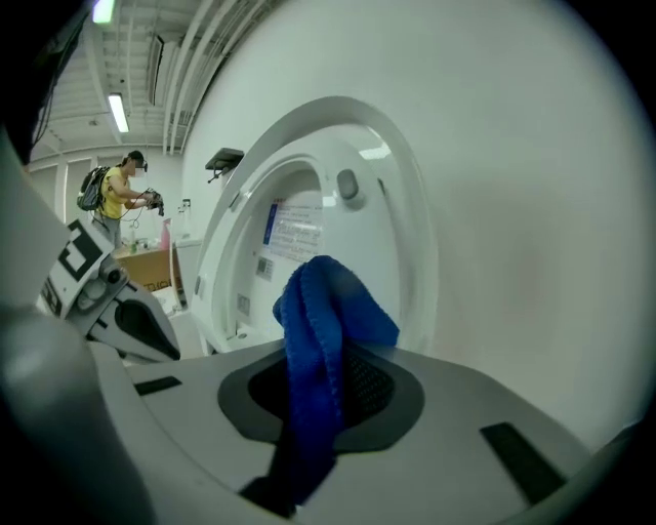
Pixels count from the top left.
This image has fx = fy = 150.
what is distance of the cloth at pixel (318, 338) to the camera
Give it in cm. About 7.9 cm from the camera.
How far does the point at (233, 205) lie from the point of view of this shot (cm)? Approximately 25.4 cm.
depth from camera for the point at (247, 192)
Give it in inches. Roughly 9.7 in.
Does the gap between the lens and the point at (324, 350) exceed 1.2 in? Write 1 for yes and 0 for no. 1
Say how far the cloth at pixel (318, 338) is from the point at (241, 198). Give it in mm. Somewhere around 276 mm.
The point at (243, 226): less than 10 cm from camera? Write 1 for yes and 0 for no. 0
